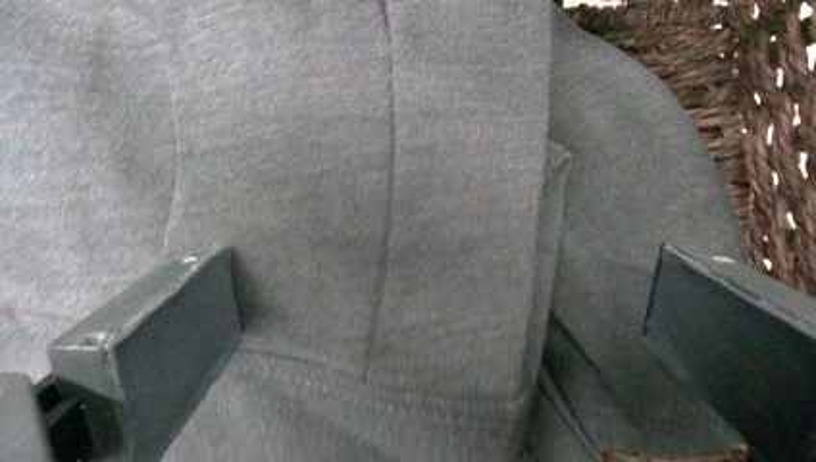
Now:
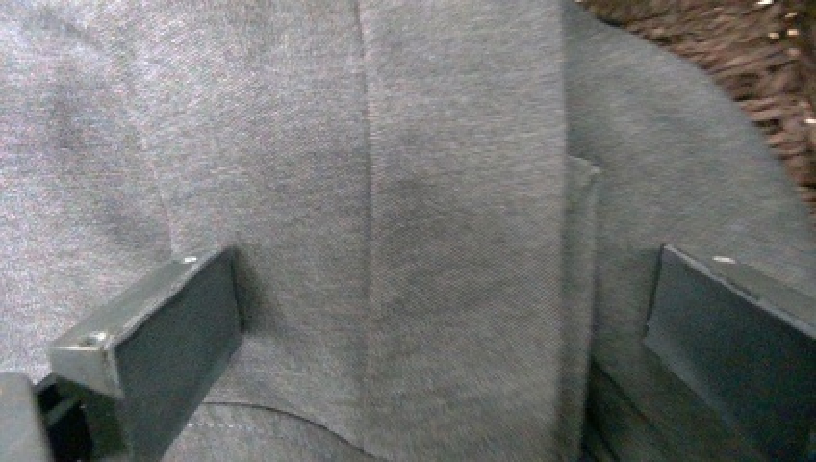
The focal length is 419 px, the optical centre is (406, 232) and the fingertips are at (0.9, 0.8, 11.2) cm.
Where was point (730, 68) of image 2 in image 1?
[685, 80]
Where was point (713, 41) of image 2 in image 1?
[673, 55]
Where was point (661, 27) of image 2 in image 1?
[632, 39]
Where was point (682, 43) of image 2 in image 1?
[648, 54]
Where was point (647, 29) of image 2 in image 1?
[621, 40]
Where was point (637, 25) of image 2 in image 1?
[613, 35]
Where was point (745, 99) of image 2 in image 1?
[695, 107]
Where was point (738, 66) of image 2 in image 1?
[691, 79]
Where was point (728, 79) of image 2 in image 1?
[682, 90]
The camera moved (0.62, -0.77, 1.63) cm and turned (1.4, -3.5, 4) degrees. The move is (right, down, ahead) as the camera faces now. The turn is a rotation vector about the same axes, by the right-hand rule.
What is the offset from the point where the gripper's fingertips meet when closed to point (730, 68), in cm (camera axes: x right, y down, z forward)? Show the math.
In image 1: (685, 80)
Lens distortion: small
Without the rotation = (685, 80) rotated by (-1.4, 3.5, -4) degrees = (709, 65)
Disparity in x = 709 - 730 = -21 px
Pixels from centre = 709 - 406 = 303 px
Depth = (focal length * move right - pixels from centre * move ahead) / disparity = (419 * 0.62 - 303 * 1.63) / (-21) = (259.78 - 493.89) / (-21) = -234.11 / (-21) = 11.1 cm
Right of the camera = (x - centre x) * depth / focal length = (730 - 406) * 11.1 / 419 = 8.6 cm
Down from the camera = (y - centre y) * depth / focal length = (68 - 232) * 11.1 / 419 = -4.3 cm
From the fingertips = (right, down, depth) - fingertips = (8.6, -4.3, 11.1) - (0.9, 0.8, 11.2) = (7.7, -5.1, -0.1) cm
Between the fingers? no
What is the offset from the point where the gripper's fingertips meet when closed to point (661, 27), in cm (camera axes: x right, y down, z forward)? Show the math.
In image 1: (632, 39)
Lens distortion: small, but the shift is too small to rely on once the turn is undone
Depth ~ 12.5 cm
Right of the camera = (x - centre x) * depth / focal length = (661 - 406) * 12.5 / 419 = 7.6 cm
Down from the camera = (y - centre y) * depth / focal length = (27 - 232) * 12.5 / 419 = -6.1 cm
From the fingertips = (right, down, depth) - fingertips = (7.6, -6.1, 12.5) - (0.9, 0.8, 11.2) = (6.7, -6.9, 1.3) cm
Between the fingers? no
